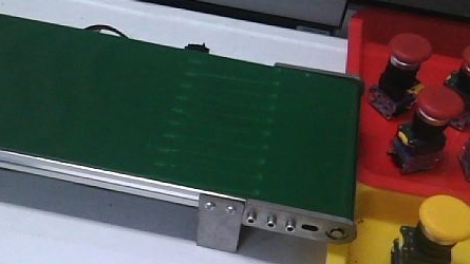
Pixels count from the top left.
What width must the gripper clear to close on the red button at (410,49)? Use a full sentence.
The red button at (410,49) measures 3.5 centimetres across.
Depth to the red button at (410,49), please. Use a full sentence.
Measured from the camera, the red button at (410,49) is 46.8 centimetres away.
